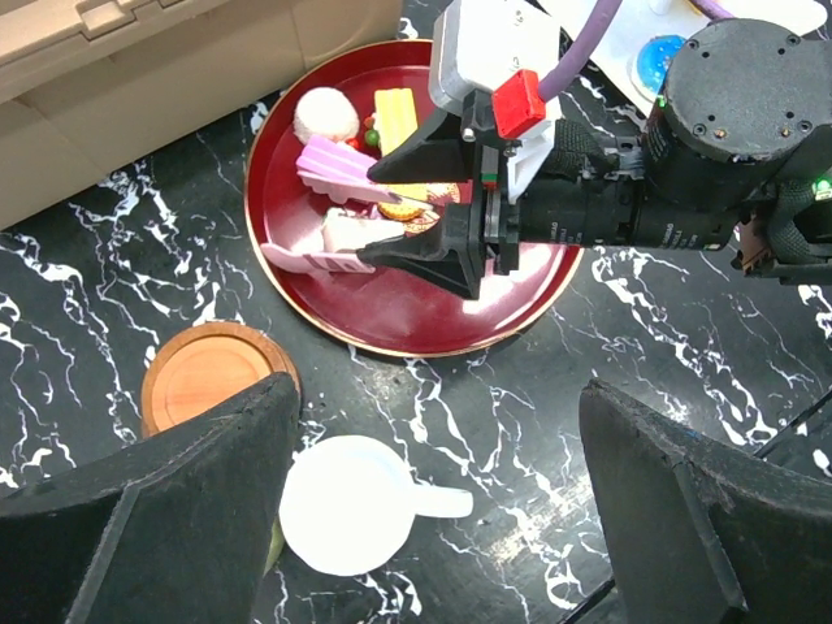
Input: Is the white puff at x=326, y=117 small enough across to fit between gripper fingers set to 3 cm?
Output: no
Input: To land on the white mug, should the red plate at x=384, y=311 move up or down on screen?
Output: down
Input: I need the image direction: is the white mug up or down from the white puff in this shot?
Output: down
